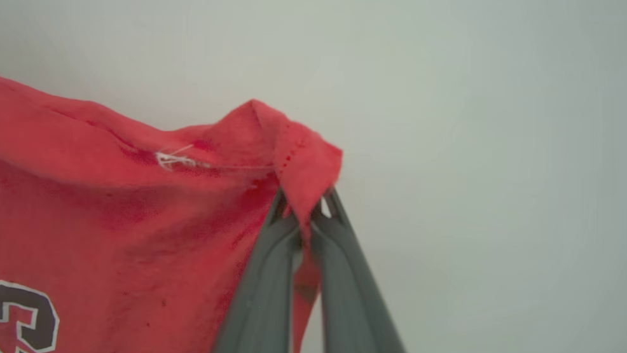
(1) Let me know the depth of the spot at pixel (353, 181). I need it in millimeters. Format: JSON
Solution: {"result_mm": 270}
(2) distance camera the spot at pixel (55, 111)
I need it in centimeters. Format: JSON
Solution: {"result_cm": 17.8}
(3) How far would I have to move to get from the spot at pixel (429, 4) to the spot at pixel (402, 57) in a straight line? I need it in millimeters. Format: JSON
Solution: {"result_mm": 51}
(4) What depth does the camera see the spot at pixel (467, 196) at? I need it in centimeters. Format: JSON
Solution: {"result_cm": 27.1}
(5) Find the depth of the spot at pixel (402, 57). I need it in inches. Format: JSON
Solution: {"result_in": 10.9}
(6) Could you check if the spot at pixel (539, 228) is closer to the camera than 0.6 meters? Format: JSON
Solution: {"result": true}
